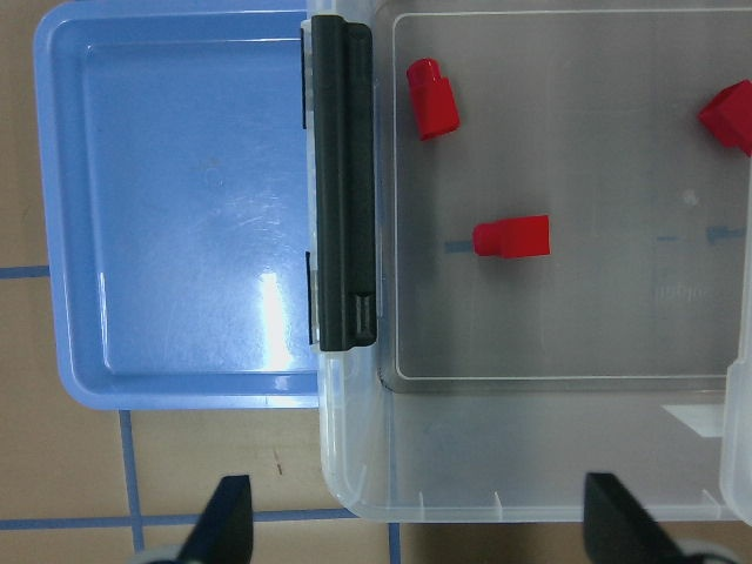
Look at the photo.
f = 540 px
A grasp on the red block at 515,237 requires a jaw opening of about 0.031 m.
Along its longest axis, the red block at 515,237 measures 0.058 m.
